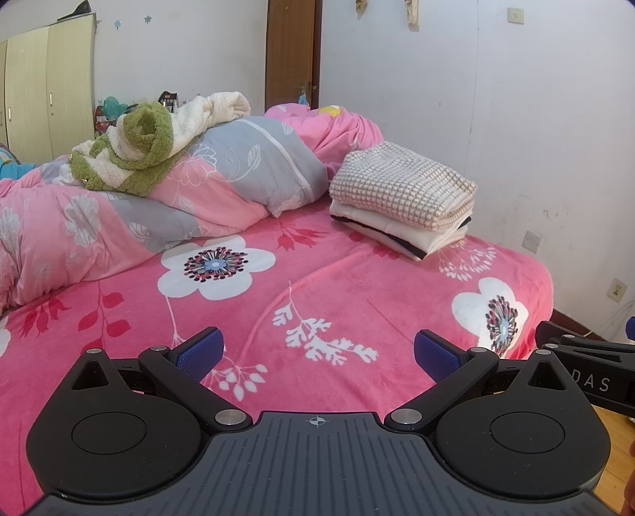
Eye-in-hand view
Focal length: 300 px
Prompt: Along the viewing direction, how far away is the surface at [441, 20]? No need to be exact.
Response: 106 cm

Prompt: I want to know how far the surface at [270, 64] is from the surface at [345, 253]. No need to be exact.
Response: 248 cm

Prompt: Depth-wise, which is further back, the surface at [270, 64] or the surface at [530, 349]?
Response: the surface at [270, 64]

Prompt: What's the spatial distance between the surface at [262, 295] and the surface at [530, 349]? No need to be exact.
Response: 65 cm

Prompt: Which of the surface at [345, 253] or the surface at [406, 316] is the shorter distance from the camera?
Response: the surface at [406, 316]

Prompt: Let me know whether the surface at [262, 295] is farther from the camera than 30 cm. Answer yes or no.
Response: yes

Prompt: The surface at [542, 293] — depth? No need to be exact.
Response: 56 cm

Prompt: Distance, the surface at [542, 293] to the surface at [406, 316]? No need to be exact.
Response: 41 cm

